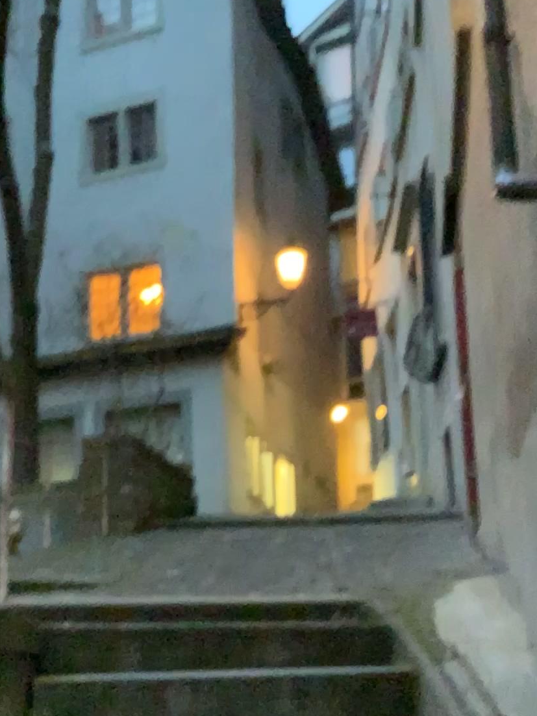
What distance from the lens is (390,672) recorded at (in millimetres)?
3720

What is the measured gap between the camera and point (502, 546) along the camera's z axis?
434 cm

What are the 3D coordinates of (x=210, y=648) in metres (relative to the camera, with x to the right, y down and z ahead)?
(-0.22, 1.08, 3.79)

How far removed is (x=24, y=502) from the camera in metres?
3.94

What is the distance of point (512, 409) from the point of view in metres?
3.96

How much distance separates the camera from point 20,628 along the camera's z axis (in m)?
2.67

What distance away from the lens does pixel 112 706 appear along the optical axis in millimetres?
3196

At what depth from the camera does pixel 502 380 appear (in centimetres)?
400

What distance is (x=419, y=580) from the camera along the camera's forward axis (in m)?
4.46

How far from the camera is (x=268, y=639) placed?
156 inches
